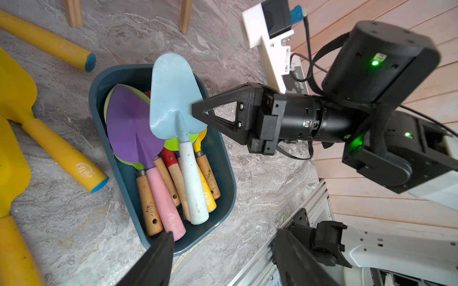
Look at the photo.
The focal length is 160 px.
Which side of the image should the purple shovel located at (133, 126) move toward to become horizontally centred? right
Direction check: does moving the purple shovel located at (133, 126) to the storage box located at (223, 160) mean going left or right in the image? right
